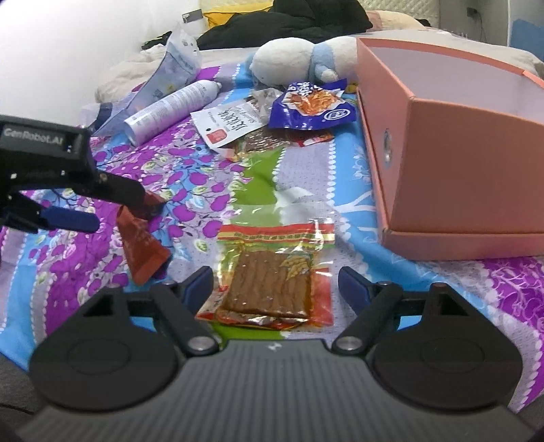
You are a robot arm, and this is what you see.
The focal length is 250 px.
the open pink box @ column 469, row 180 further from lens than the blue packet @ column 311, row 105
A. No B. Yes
A
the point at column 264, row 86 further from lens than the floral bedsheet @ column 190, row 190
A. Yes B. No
A
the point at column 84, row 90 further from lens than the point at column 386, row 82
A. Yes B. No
A
